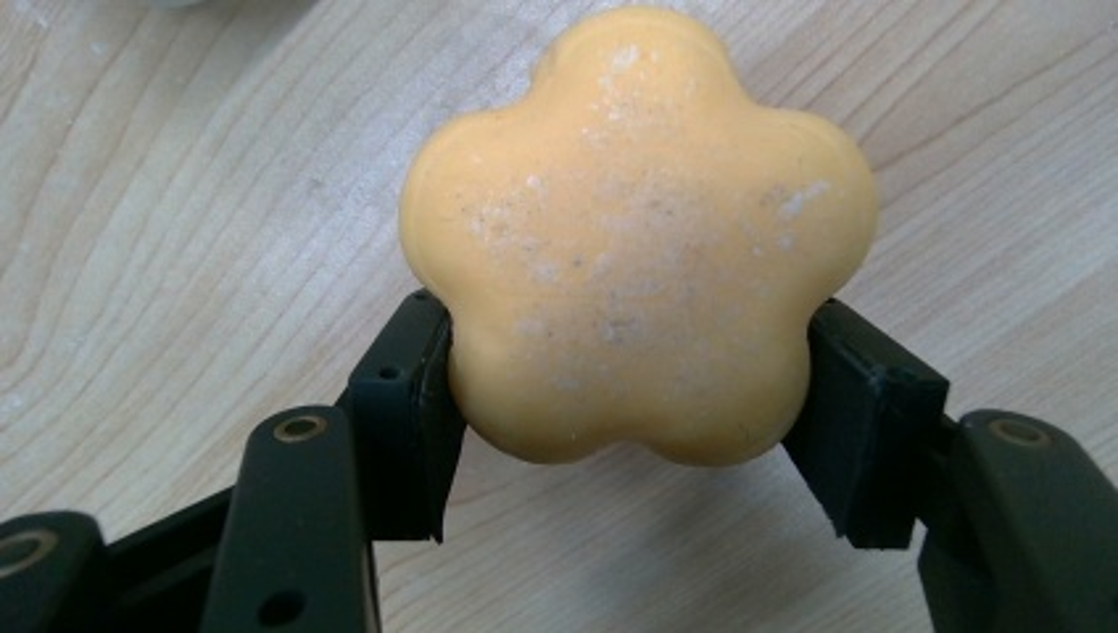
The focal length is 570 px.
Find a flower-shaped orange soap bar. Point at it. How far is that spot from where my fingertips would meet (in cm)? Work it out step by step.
Where the fingertips would meet: at (608, 354), depth ≈ 11.4 cm
Flower-shaped orange soap bar: at (639, 214), depth ≈ 6.8 cm
Ahead = object depth - fingertip depth = 6.8 - 11.4 = -4.6 cm
Right of the fingertips ≈ 0.0 cm
Down from the fingertips ≈ -2.0 cm
Distance = √(ahead² + right² + down²) = √((-4.6)² + 0.0² + (-2.0)²) = 5.0 cm
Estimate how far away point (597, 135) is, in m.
0.068
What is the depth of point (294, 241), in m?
0.126
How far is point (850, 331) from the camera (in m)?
0.078
